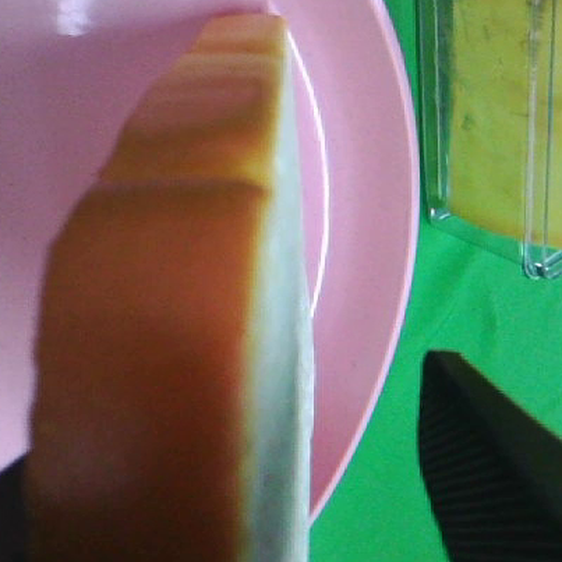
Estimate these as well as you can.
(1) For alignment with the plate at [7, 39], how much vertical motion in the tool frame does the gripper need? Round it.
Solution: 6 cm up
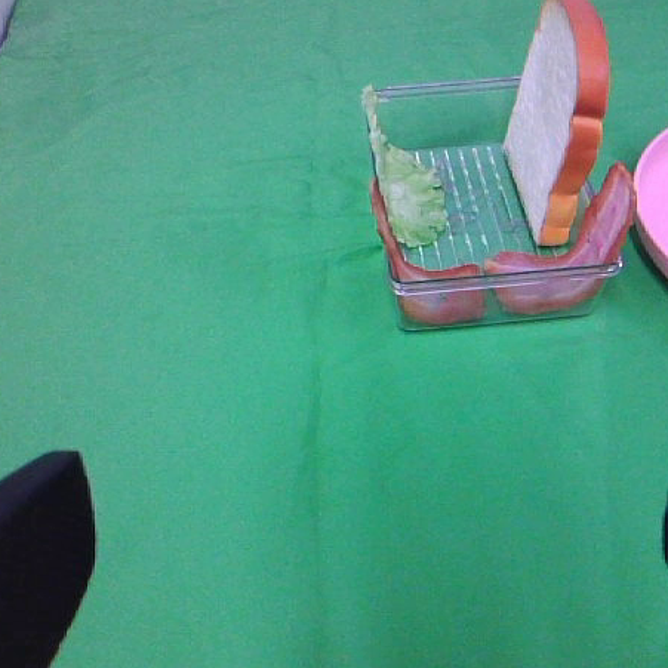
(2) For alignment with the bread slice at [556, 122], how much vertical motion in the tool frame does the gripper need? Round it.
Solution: 2 cm up
